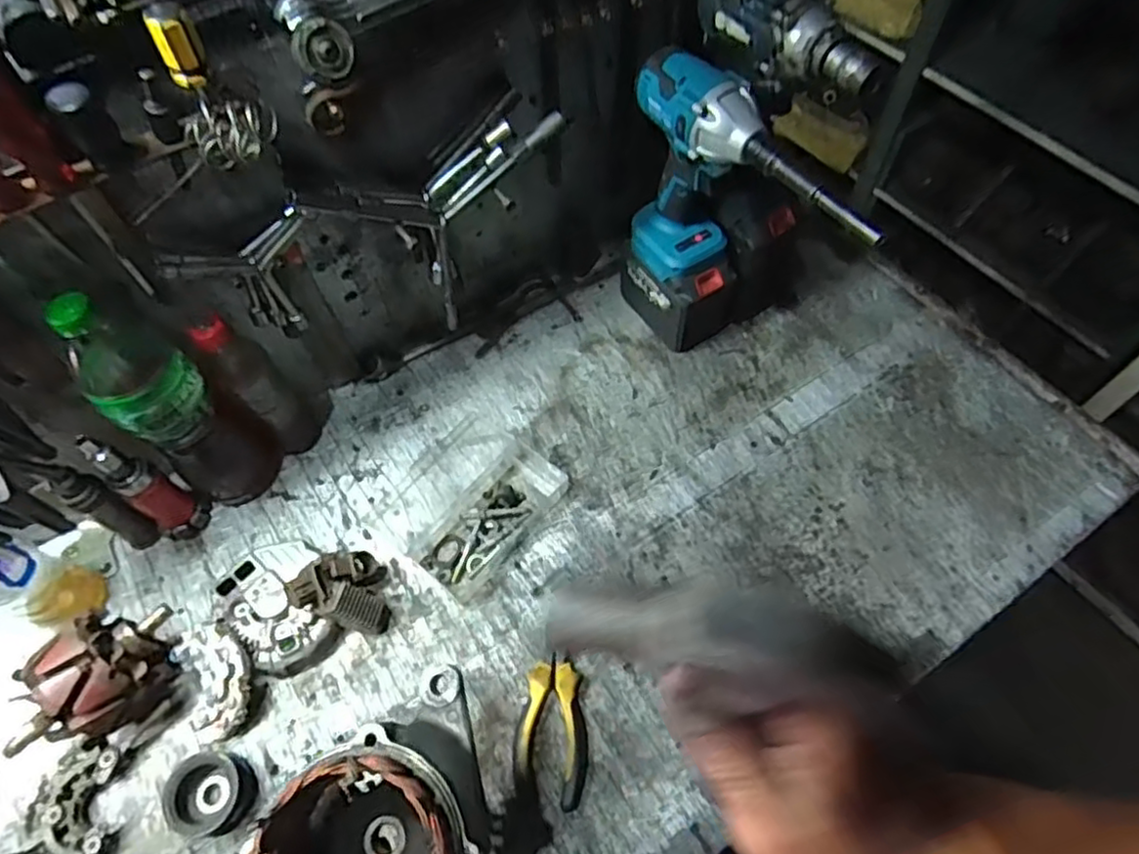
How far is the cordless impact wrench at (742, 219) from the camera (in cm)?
63.3
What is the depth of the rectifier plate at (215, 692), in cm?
58.6
